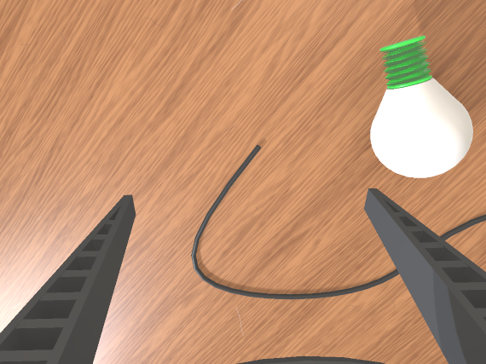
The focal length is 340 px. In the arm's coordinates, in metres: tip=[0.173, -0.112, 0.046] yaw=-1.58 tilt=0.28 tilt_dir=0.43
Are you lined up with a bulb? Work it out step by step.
Bulb: at (418, 117)
Spot straight below the gripper: (256, 135)
Offset right in the picture ~ 0.094 m
Offset up in the picture ~ 0.020 m
Picture right, in the arm's axes = (cos(yaw), sin(yaw)) = (cos(-1.58), sin(-1.58)) = (-0.009, -1.000)
Picture up, in the arm's axes = (-sin(yaw), cos(yaw)) = (1.000, -0.009)
Move = offset right * picture right + offset up * picture up = 0.094 * (-0.009, -1.000) + 0.020 * (1.000, -0.009) = (0.019, -0.094) m
Target = tip + move = (0.173, -0.112) + (0.019, -0.094) = (0.192, -0.206) m
Length of the move = sqrt(0.019**2 + (-0.094)**2) = 0.096 m
Lined up (within 0.02 m)? 0.096 >= 0.02, so no
